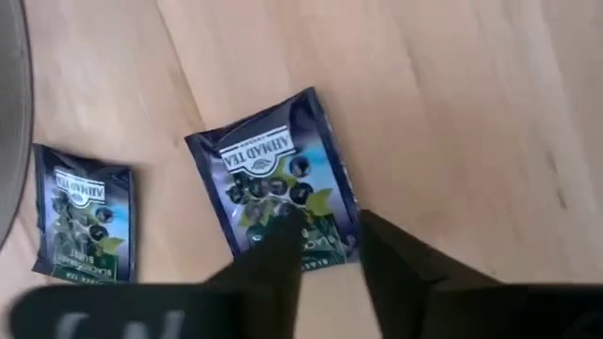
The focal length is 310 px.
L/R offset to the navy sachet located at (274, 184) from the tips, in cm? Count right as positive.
-2
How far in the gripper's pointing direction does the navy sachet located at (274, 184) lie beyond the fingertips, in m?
0.03
